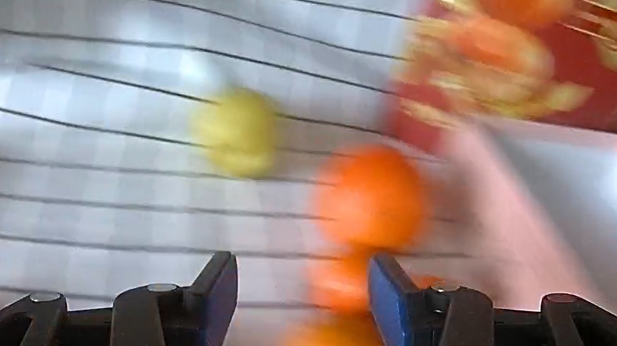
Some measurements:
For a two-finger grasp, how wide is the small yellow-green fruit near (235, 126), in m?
0.06m
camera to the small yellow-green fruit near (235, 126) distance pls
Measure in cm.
35cm
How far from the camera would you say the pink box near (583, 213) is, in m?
0.42m
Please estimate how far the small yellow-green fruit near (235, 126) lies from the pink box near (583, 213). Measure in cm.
31cm
